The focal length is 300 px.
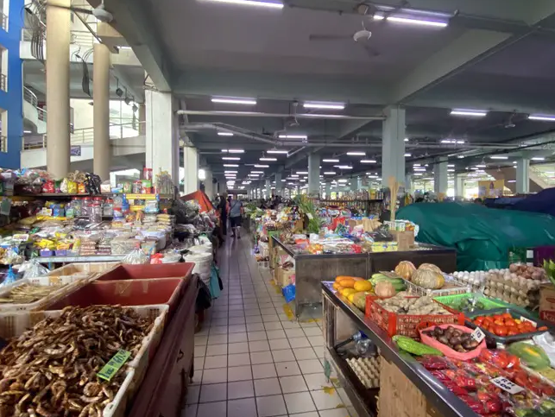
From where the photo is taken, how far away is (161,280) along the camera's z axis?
2.49 meters

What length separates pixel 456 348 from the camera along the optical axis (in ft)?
5.42

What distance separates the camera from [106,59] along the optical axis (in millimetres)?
9536

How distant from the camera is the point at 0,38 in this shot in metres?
10.6

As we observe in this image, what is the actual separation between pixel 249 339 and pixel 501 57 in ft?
25.4

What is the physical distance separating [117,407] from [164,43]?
6.77 metres

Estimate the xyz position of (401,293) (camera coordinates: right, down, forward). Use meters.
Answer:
(0.99, 0.67, 2.44)

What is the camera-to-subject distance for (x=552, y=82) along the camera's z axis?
8.26 metres

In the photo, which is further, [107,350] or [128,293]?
[128,293]

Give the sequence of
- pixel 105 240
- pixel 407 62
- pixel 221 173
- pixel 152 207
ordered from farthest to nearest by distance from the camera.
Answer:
pixel 221 173
pixel 407 62
pixel 152 207
pixel 105 240

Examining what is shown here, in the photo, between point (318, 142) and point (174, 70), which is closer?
point (174, 70)

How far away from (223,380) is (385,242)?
9.05ft

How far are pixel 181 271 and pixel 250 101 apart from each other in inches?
240

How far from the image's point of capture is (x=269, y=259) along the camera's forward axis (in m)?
7.22

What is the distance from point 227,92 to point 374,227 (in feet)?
17.1

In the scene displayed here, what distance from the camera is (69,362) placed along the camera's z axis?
4.15 feet

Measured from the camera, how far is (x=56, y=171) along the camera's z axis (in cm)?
895

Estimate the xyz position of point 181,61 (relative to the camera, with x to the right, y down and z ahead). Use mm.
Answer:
(-2264, -3470, 7045)

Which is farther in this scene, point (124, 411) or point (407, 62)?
point (407, 62)

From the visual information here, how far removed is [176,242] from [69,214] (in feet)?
5.44

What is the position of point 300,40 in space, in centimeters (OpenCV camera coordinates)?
(46, -338, 600)

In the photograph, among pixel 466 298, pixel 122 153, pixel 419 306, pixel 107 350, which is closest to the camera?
pixel 107 350

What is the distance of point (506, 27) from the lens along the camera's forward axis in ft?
15.4
